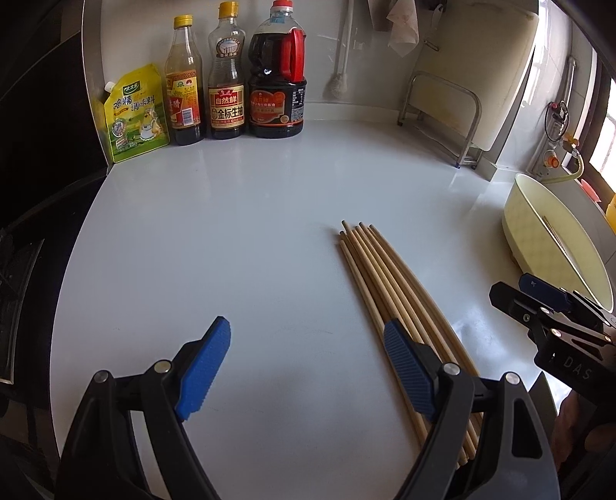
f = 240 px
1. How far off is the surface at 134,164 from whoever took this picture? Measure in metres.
about 0.306 metres
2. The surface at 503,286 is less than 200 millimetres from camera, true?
yes
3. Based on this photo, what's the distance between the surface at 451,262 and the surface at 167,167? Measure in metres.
about 0.406 metres
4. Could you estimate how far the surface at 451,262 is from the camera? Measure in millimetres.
about 220 millimetres
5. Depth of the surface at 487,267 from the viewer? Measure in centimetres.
about 22.1 centimetres
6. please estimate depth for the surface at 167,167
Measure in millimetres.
about 297 millimetres
